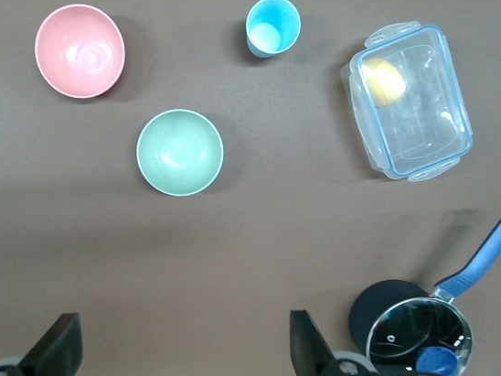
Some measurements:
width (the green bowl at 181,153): 13.9 centimetres
